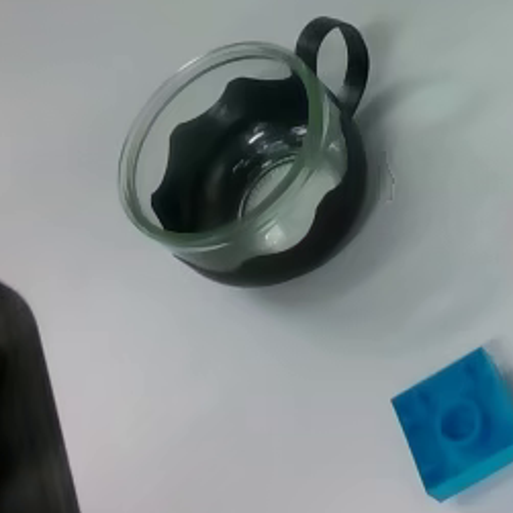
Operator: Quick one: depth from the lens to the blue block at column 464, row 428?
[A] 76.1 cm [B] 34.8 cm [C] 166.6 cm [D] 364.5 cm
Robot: [B] 34.8 cm
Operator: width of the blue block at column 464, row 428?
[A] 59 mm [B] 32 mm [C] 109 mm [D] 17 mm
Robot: [B] 32 mm
